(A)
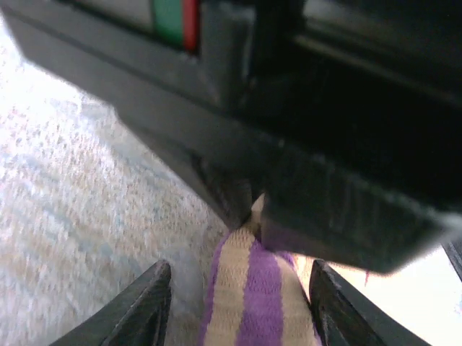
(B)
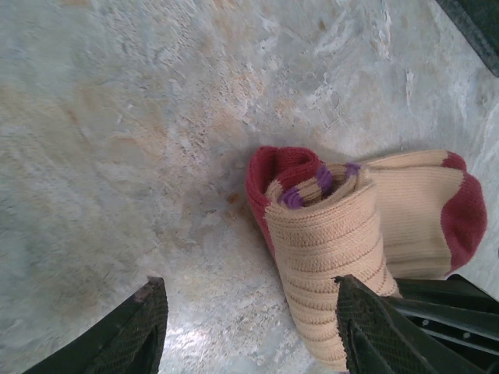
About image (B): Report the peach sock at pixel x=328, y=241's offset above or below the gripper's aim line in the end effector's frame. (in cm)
up 0.5
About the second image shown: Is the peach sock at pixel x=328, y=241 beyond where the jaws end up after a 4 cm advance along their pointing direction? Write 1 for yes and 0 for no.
0
